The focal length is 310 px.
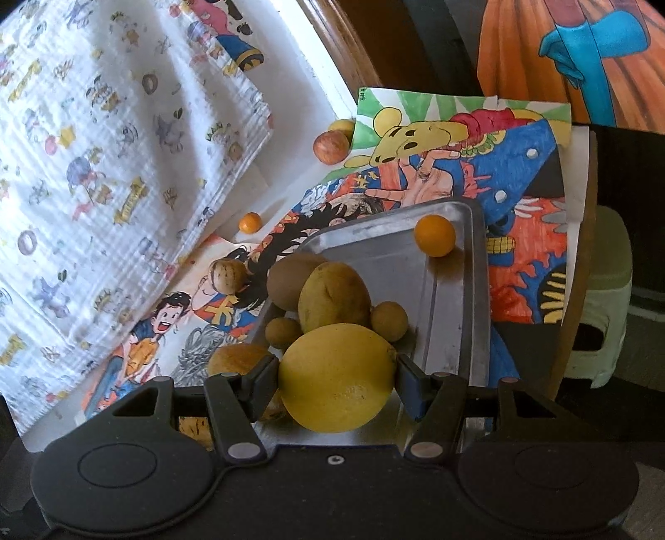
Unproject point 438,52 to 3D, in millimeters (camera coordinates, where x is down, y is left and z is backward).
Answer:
(-530, -234, -529)

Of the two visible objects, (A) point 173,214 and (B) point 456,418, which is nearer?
(B) point 456,418

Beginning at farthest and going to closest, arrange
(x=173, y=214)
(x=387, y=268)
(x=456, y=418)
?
(x=173, y=214) > (x=387, y=268) > (x=456, y=418)

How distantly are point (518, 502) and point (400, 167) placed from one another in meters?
0.353

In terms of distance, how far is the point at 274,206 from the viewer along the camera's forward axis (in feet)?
1.712

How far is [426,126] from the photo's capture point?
0.453 metres

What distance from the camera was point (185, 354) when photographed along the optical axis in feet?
1.050

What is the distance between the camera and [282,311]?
0.297 m

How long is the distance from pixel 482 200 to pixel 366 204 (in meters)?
0.151

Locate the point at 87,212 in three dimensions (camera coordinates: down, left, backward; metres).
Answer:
(-0.102, 0.343, -0.320)

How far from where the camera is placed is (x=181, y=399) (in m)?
0.080

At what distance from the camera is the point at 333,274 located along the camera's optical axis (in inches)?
8.38

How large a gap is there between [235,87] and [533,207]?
0.472 meters

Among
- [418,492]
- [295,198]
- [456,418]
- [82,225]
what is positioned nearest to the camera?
[418,492]

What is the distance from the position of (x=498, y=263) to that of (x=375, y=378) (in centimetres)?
14.9

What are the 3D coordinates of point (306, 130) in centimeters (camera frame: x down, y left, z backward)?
(-31.0, 5.8, -56.1)

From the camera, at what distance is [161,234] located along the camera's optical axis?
1.328ft

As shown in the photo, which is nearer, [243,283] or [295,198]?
[243,283]

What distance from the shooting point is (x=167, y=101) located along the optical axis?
1.210 feet

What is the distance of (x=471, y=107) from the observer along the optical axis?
416mm

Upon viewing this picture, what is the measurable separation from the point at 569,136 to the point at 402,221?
0.268 m

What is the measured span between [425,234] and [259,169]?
393mm

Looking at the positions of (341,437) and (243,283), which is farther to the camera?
(243,283)
